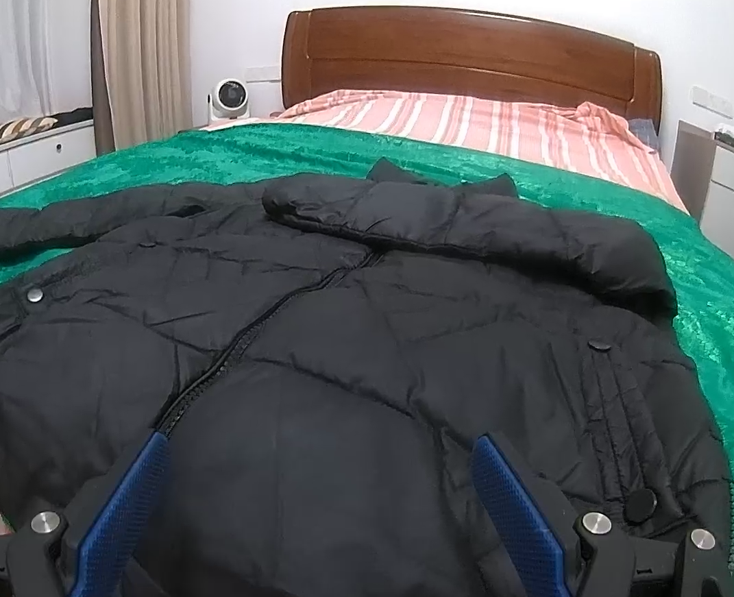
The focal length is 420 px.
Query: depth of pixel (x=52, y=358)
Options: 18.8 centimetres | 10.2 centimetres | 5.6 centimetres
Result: 18.8 centimetres
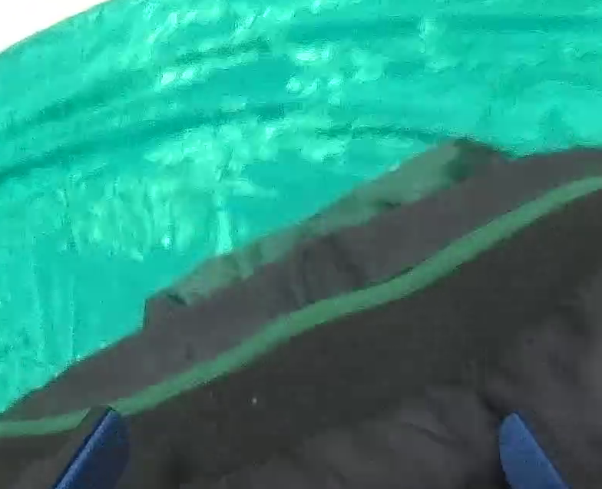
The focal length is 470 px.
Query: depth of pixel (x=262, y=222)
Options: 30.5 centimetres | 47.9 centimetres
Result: 30.5 centimetres
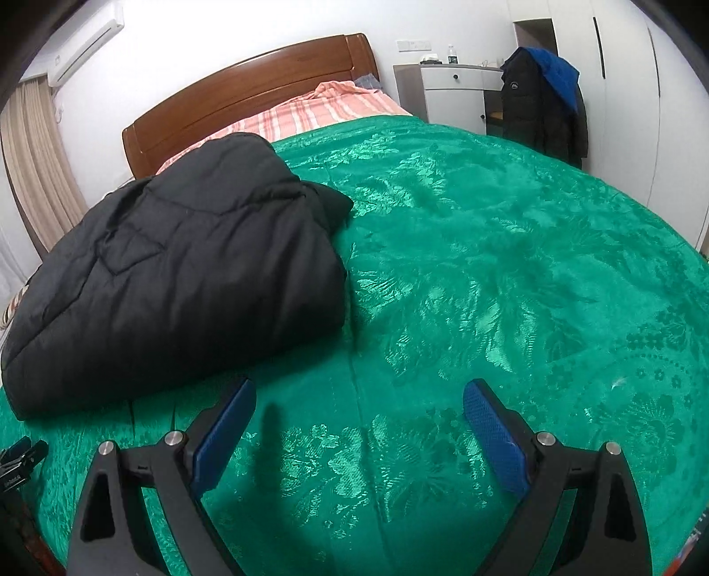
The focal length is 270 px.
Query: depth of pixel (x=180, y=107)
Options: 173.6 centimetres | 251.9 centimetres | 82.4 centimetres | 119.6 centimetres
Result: 119.6 centimetres
